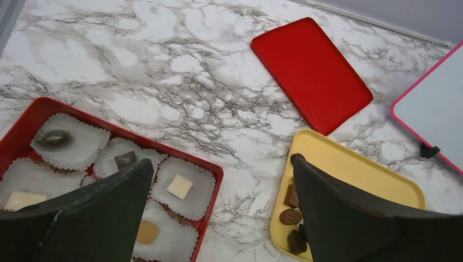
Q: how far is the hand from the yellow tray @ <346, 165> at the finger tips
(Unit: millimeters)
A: 381
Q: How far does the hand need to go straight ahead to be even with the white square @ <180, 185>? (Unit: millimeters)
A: 78
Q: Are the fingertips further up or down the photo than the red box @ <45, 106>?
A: down
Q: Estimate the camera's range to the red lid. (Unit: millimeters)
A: 512
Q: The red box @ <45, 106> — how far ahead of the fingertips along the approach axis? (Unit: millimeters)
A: 137
